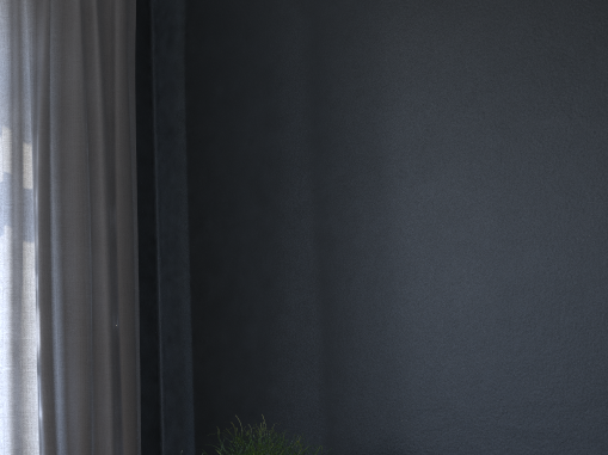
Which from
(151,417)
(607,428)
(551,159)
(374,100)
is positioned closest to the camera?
(607,428)

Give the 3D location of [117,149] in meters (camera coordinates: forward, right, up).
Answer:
(3.99, -0.70, 0.29)

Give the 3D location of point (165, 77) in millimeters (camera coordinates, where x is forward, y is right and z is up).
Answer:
(4420, -575, 622)

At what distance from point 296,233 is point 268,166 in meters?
0.30

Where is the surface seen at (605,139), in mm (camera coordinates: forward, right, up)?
(3103, 836, 242)

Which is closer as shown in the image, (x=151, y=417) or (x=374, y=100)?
(x=374, y=100)

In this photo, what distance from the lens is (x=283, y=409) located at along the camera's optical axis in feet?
12.4

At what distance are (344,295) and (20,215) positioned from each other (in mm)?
1152

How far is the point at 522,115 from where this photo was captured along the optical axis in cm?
329

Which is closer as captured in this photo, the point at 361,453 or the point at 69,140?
the point at 361,453

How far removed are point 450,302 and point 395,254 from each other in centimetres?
27

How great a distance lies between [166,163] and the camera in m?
4.36

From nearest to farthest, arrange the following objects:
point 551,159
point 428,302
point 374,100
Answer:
point 551,159 < point 428,302 < point 374,100

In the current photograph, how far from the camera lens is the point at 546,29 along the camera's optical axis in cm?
327

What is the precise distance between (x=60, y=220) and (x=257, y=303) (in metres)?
0.79

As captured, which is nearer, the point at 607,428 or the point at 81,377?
the point at 607,428

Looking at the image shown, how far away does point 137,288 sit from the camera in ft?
13.2

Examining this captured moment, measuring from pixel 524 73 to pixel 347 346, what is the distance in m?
1.05

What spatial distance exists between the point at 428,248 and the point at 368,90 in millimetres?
612

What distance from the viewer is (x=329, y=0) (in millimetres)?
3857

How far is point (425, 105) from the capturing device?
3525mm

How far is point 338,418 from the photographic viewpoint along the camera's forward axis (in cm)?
361

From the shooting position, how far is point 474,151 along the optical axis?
338 centimetres
